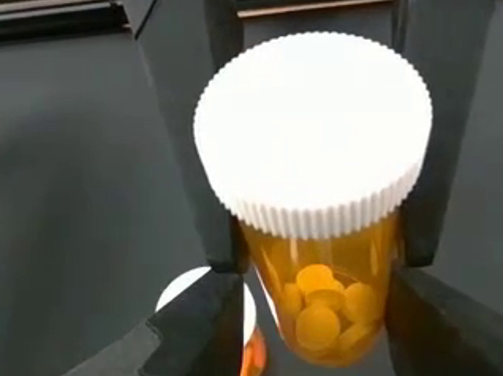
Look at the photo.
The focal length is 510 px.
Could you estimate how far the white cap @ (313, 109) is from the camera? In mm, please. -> Estimated at 59 millimetres.
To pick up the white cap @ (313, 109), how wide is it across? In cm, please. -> Approximately 2.7 centimetres.
